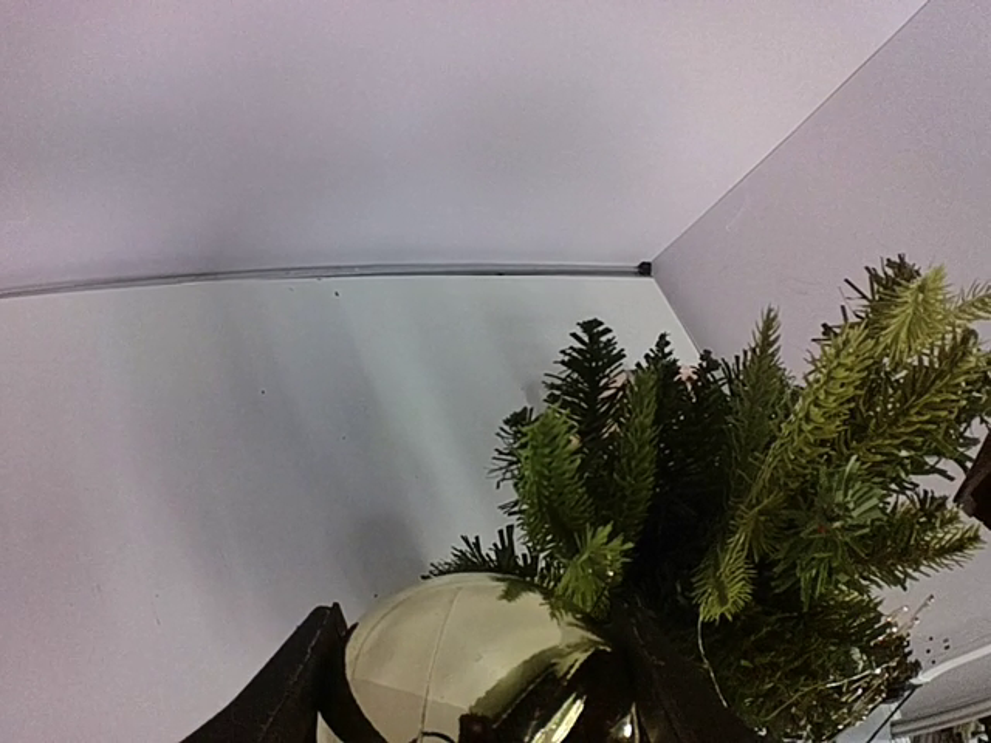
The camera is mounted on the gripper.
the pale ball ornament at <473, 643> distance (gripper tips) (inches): 0.8
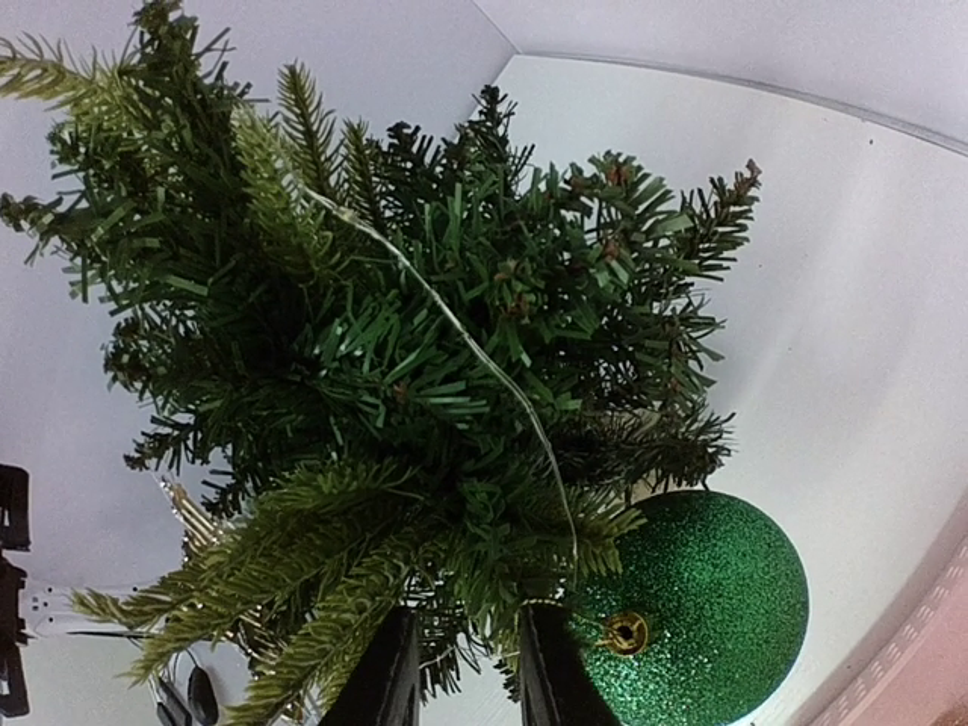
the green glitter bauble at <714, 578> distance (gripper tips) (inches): 2.4
